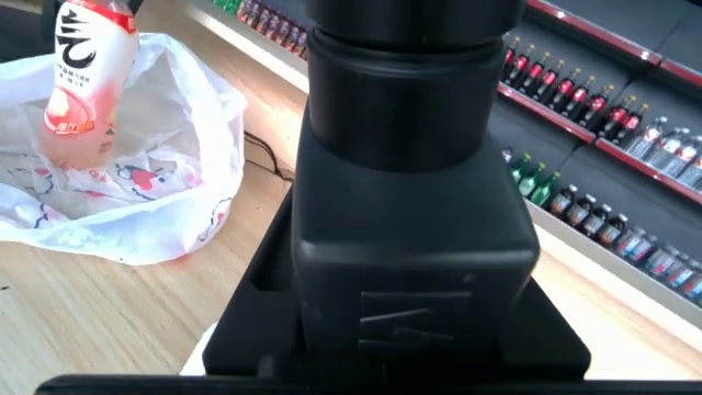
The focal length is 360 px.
The z-distance from the camera to the spot at column 87, row 114 is thirty-seven centimetres.
The z-distance from the camera to the spot at column 187, row 175 is forty-six centimetres.
The z-distance from the camera to the spot at column 173, row 245 is thirty-five centimetres.
The z-distance from the camera to the spot at column 642, row 165 is one hundred sixty centimetres.
The z-distance from the camera to the spot at column 44, row 313 is twenty-six centimetres.
The z-distance from the camera to the spot at column 144, row 282 is thirty-two centimetres.
The spot at column 675, row 111 has a depth from the camera of one hundred sixty-five centimetres.
